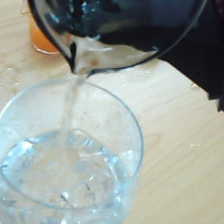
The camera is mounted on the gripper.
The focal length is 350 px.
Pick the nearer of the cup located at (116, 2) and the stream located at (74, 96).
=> The cup.
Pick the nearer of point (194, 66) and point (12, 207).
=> Point (194, 66).
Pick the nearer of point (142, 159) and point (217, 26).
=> Point (217, 26).
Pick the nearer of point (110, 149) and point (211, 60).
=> Point (211, 60).
